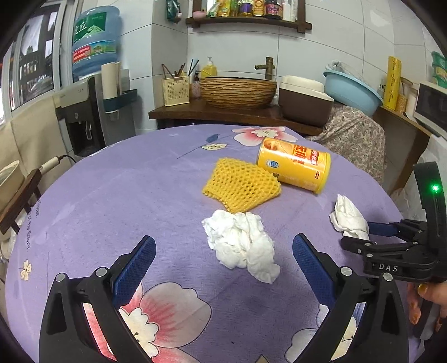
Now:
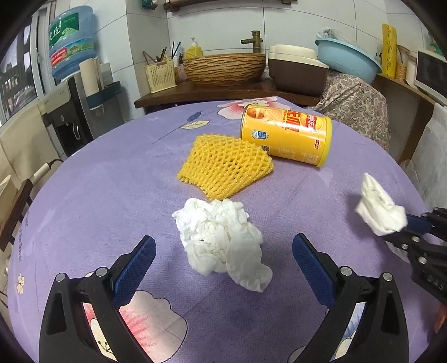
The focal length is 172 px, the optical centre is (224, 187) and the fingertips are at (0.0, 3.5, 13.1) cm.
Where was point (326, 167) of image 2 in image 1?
[322, 194]
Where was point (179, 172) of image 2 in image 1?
[205, 188]
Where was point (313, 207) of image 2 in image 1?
[311, 225]
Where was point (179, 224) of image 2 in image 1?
[207, 230]
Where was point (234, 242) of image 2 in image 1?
[254, 244]
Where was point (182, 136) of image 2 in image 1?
[203, 156]
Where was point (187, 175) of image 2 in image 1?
[211, 191]
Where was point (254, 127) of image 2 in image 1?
[268, 157]
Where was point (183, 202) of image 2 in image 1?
[210, 213]
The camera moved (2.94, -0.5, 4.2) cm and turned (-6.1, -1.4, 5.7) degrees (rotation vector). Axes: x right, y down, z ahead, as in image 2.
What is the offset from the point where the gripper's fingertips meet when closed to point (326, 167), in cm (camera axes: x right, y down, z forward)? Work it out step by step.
Same point in image 1: (322, 194)
Lens distortion: too large to triangulate
Depth by eye: about 20.4 cm
Right of the camera: about 13.9 cm
Down from the camera: about -2.8 cm
From the fingertips = (right, down, depth) - fingertips = (13.9, -2.8, 20.4) - (0.0, 3.5, 13.1) = (13.9, -6.3, 7.3) cm
Would closing now pinch that exact spot? no
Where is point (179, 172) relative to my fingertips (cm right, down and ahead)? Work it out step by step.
Same point in image 1: (205, 188)
Lens distortion: small
With the camera's turn undone = (205, 188) rotated by (6.1, 1.4, -5.7) degrees = (208, 171)
Parallax in x = 208 - 179 = 29 px
Pixels from centre = 208 - 224 = -16 px
Depth = (focal length * move right - pixels from centre * move ahead) / parallax = (172 * 2.94 - (-16) * 4.2) / 29 = (505.68 - (-67.2)) / 29 = 572.88 / 29 = 19.8 cm
Right of the camera = (x - centre x) * depth / focal length = (179 - 224) * 19.8 / 172 = -5.2 cm
Down from the camera = (y - centre y) * depth / focal length = (172 - 187) * 19.8 / 172 = -1.7 cm
From the fingertips = (right, down, depth) - fingertips = (-5.2, -1.7, 19.8) - (0.0, 3.5, 13.1) = (-5.2, -5.2, 6.7) cm
Would closing now pinch that exact spot? no
